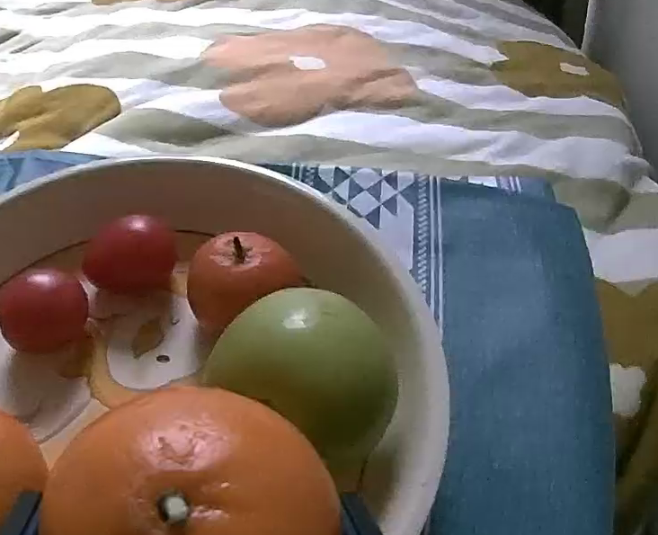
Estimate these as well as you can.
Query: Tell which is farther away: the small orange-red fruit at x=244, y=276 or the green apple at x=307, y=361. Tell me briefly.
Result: The more distant is the small orange-red fruit.
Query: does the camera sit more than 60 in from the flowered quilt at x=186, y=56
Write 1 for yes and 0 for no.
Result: 0
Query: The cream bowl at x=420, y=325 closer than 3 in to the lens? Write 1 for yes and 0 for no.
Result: 0
